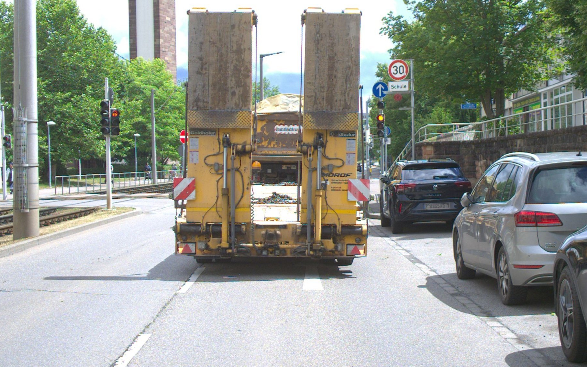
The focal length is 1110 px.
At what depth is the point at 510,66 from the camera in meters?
34.5

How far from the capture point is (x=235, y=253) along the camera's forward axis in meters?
14.2

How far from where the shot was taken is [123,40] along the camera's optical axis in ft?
256

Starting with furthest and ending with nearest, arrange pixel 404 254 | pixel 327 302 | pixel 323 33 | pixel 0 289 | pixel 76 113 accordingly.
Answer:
pixel 76 113
pixel 404 254
pixel 323 33
pixel 0 289
pixel 327 302

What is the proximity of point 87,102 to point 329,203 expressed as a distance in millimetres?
60022

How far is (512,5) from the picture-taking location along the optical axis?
3477cm

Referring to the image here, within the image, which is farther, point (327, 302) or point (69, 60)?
point (69, 60)

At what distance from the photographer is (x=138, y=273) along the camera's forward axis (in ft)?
49.5

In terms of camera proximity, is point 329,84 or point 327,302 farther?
point 329,84

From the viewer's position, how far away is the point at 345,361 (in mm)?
8736

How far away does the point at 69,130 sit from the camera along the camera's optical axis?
7680cm

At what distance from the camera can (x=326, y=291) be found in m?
13.3

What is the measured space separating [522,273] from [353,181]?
3.74m

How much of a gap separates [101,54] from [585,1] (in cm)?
5170

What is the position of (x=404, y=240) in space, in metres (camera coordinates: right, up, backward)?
(2.19, -1.11, -21.76)

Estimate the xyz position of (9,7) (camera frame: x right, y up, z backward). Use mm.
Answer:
(-16337, 10032, -63788)

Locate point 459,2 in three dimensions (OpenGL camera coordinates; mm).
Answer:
(5006, 5412, -33290)

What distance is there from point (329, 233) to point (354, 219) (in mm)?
376

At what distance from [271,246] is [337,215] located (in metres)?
0.96

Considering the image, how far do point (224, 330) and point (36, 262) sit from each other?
7.21 meters

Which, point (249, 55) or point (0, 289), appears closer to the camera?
point (0, 289)

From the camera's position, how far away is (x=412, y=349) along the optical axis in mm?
9254

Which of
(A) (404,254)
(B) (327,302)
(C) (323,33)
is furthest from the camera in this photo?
(A) (404,254)
